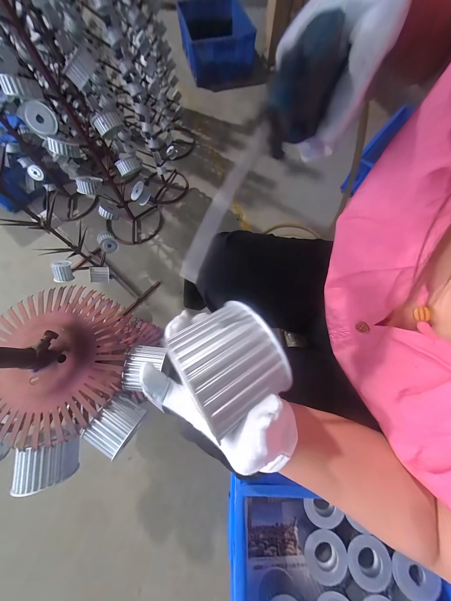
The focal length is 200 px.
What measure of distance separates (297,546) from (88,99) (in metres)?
1.314

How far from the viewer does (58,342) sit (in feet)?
0.999

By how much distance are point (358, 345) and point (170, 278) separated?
0.636 m

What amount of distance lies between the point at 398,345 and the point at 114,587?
2.783ft

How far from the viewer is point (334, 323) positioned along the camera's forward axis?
246mm

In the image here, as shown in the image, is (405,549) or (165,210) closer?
(405,549)

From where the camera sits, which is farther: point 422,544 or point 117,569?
point 117,569

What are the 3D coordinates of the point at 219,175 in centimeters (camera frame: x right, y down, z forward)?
(-2.5, -54.3, 87.1)

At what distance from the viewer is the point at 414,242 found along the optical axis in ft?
0.567

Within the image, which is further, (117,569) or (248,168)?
(248,168)

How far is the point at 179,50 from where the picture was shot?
124.0cm

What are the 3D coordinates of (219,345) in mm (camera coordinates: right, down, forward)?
(-4, 28, 123)

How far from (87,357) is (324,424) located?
32.9cm

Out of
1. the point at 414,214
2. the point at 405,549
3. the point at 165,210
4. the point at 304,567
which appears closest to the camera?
the point at 414,214

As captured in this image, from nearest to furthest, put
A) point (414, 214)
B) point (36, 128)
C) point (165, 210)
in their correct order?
point (414, 214), point (36, 128), point (165, 210)

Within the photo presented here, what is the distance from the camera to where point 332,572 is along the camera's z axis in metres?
0.365

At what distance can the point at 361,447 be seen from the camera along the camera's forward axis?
19.6 cm

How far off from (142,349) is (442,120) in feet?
1.335

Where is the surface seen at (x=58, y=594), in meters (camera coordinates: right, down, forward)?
(-0.396, 0.698, 0.477)

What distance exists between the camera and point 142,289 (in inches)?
28.66

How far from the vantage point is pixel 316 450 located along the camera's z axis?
18.0 centimetres

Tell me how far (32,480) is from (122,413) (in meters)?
0.134

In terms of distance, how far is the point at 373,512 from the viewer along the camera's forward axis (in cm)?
18.6
